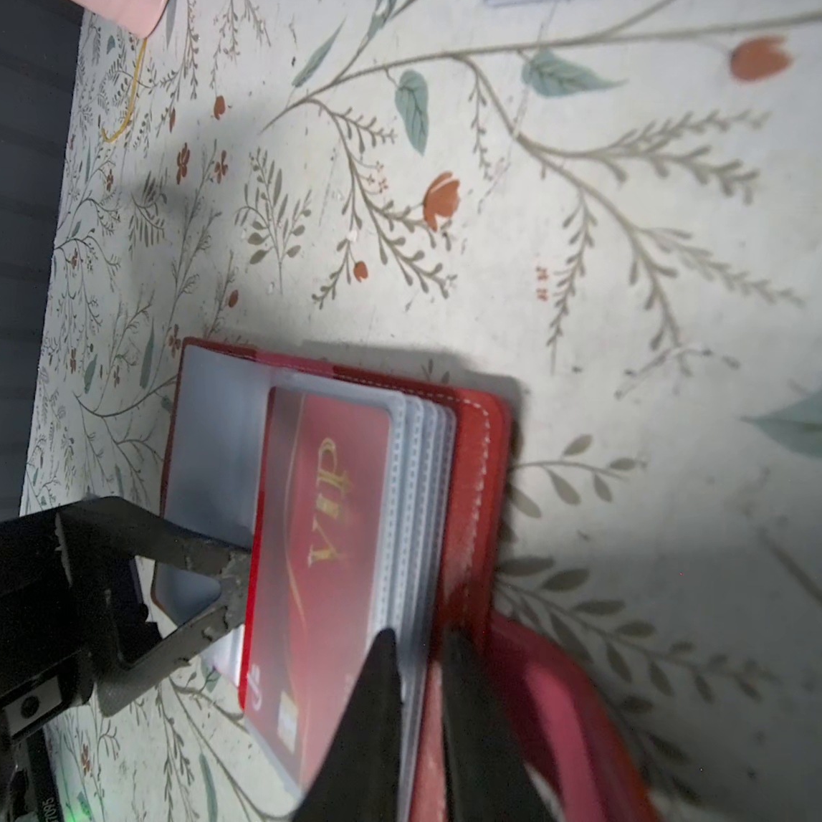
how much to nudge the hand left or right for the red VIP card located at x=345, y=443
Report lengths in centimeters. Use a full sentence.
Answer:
I need to move sideways to line up with the red VIP card located at x=345, y=443, and the move is 1.8cm to the left.
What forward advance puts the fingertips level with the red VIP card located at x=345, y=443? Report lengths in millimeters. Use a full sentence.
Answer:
The fingertips would draw level with the red VIP card located at x=345, y=443 after a forward move of 22mm.
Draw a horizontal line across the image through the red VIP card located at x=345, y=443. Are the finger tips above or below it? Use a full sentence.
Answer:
The finger tips appear below the red VIP card located at x=345, y=443 in the image.
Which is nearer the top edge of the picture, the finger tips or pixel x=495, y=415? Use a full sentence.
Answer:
Pixel x=495, y=415 is nearer the top of the picture than the finger tips.
